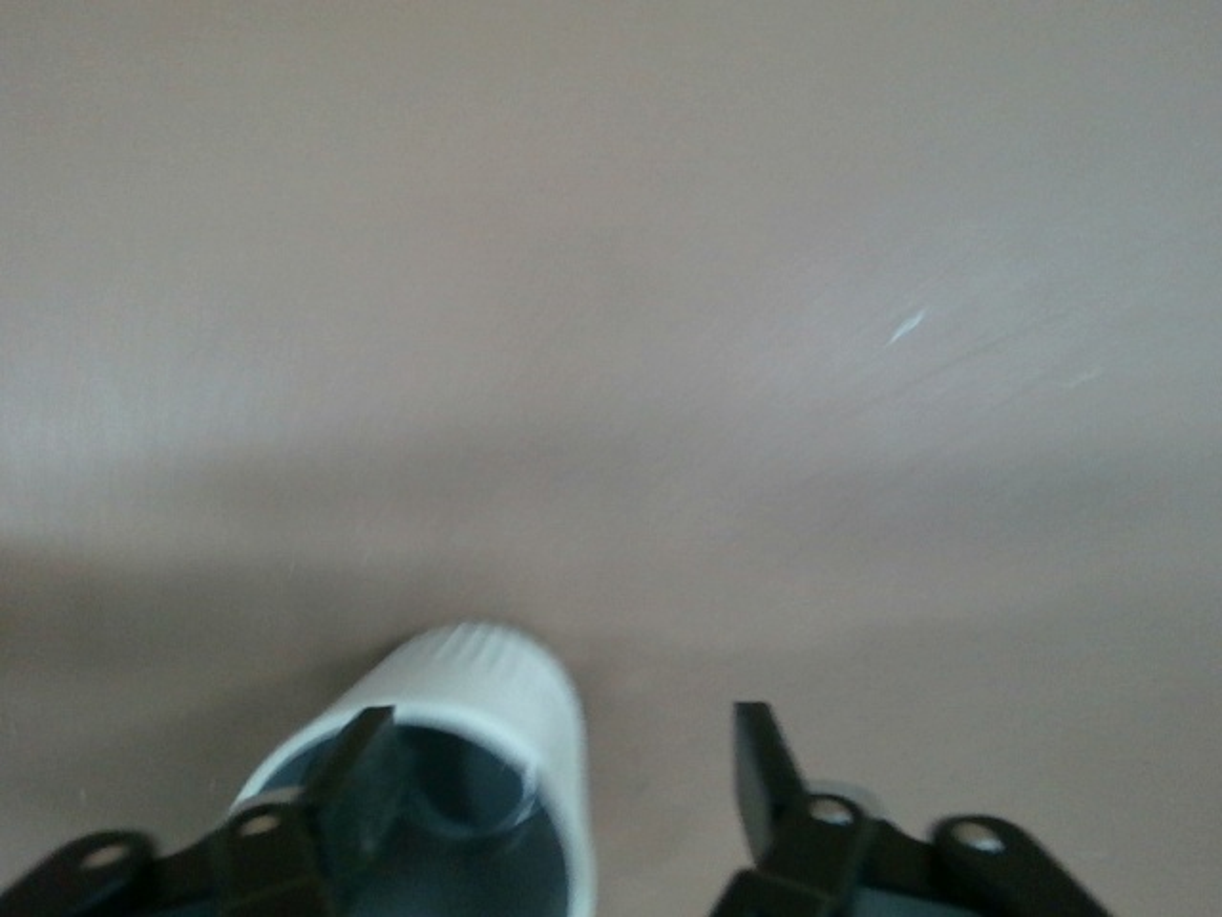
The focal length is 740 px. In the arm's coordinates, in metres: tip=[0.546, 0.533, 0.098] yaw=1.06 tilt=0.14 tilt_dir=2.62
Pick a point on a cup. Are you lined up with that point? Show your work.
Cup: pixel (449, 755)
Going straight down, the gripper lands at: (581, 644)
Gap right in the image ≈ -0.042 m
Gap up in the image ≈ -0.031 m
Image right, in the arm's axes = (cos(yaw), sin(yaw)) = (cos(1.06), sin(1.06)) = (0.489, 0.872)
Image up, in the arm's axes = (-sin(yaw), cos(yaw)) = (-0.872, 0.489)
Move = gap right × image right + gap up × image up = -0.042 × (0.489, 0.872) + (-0.031) × (-0.872, 0.489) = (0.006, -0.052) m
Goal = tip + move = (0.546, 0.533) + (0.006, -0.052) = (0.552, 0.481) m
Length of the move = √(0.006² + (-0.052)²) = 0.052 m
Lined up (within 0.02 m)? 0.052 ≥ 0.02, so no
